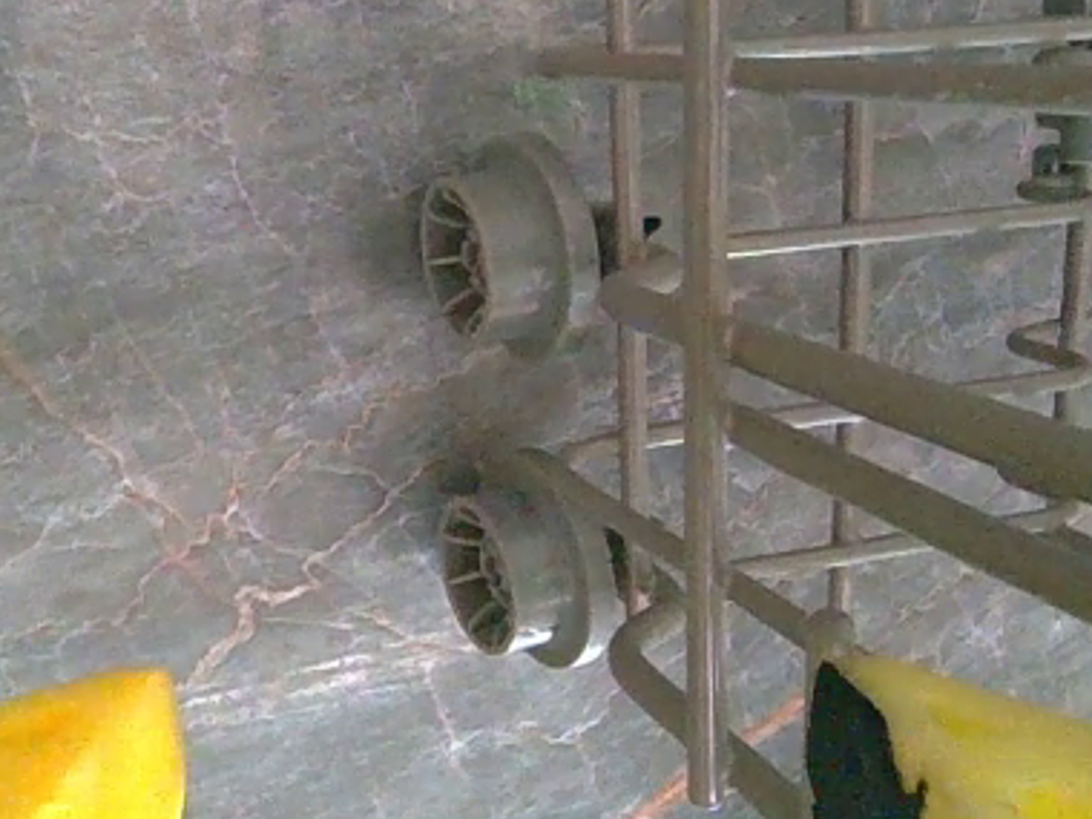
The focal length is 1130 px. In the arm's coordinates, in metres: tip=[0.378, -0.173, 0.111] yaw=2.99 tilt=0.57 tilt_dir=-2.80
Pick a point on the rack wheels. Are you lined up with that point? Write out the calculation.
Rack wheels: at (510, 239)
Where the gripper would land: (194, 422)
Gap right in the picture ≈ 0.041 m
Gap up in the picture ≈ 0.030 m
Picture right, in the arm's axes = (cos(yaw), sin(yaw)) = (cos(2.99), sin(2.99)) = (-0.989, 0.151)
Picture up, in the arm's axes = (-sin(yaw), cos(yaw)) = (-0.151, -0.989)
Move = gap right × picture right + gap up × picture up = 0.041 × (-0.989, 0.151) + 0.030 × (-0.151, -0.989) = (-0.045, -0.023) m
Target = tip + move = (0.378, -0.173) + (-0.045, -0.023) = (0.333, -0.196) m
Length of the move = √((-0.045)² + (-0.023)²) = 0.051 m
Lined up (within 0.02 m)? 0.051 ≥ 0.02, so no
